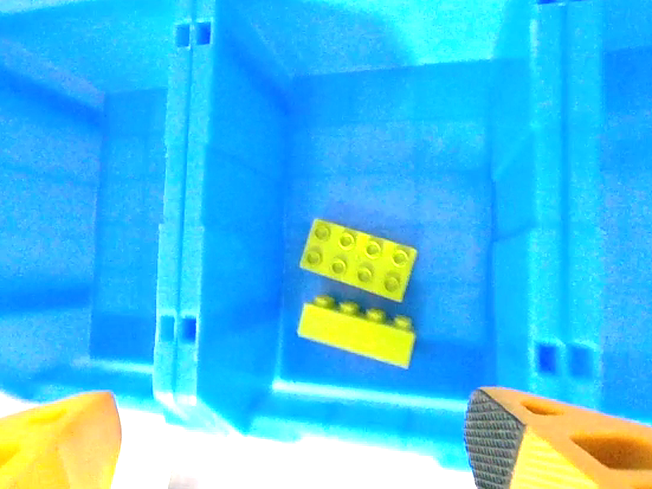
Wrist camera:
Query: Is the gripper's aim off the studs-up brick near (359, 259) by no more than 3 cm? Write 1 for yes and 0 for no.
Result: 0
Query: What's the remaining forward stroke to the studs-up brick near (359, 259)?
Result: 18 cm.
